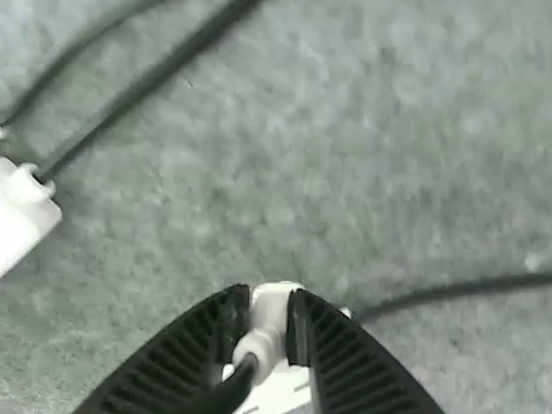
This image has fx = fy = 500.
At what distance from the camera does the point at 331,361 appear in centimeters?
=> In this image, the depth of the point at 331,361 is roughly 9.9 centimeters.
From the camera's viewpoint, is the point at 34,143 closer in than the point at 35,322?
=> yes
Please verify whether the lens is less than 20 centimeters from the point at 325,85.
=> yes
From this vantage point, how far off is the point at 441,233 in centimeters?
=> From where the picture was taken, the point at 441,233 is about 16.4 centimeters away.
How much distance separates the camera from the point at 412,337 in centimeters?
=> Measured from the camera, the point at 412,337 is 18.2 centimeters away.
